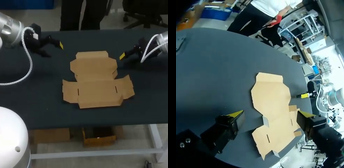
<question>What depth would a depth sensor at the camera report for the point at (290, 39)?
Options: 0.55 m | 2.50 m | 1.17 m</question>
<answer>2.50 m</answer>
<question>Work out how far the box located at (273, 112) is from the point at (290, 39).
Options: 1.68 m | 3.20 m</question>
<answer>3.20 m</answer>
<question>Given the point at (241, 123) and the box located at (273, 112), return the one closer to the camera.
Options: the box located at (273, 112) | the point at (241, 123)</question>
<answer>the point at (241, 123)</answer>
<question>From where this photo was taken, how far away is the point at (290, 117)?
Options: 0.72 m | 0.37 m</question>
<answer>0.37 m</answer>
